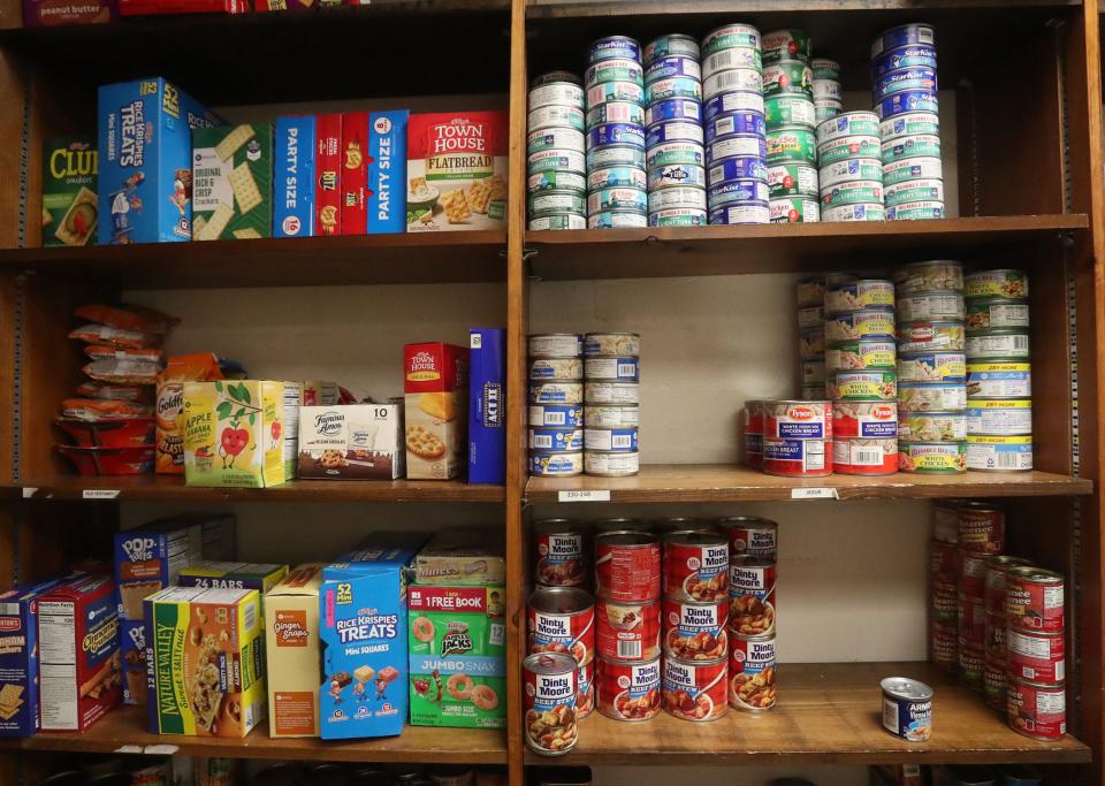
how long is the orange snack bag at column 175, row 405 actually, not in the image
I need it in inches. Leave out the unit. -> 7.5
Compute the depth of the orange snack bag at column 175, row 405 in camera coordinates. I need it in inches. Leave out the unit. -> 41.6
